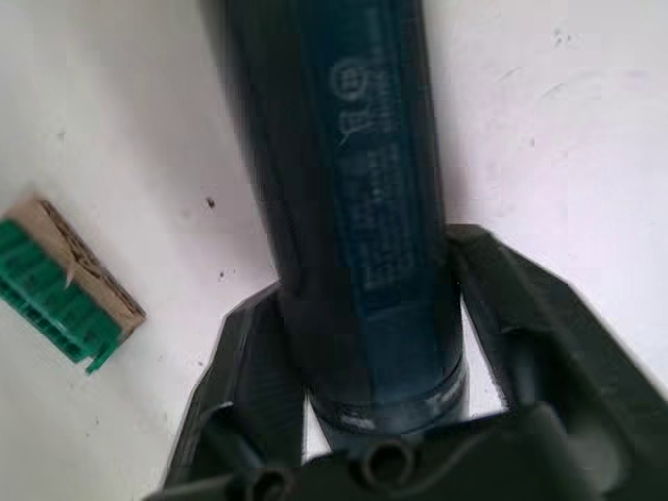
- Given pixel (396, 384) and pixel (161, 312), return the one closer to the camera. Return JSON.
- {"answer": "pixel (396, 384)"}
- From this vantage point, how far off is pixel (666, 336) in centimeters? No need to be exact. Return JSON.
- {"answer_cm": 10}
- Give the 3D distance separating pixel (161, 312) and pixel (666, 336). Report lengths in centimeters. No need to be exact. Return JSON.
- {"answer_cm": 14}
